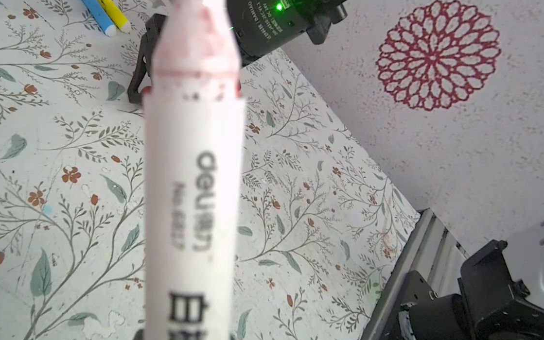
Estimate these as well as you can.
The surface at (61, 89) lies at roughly 11.3 in from the camera.
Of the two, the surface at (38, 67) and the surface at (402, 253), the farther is the surface at (402, 253).
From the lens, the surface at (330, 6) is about 8.7 in away.
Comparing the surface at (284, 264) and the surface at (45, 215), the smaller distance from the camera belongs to the surface at (45, 215).
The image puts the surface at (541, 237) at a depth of 13.8 in.
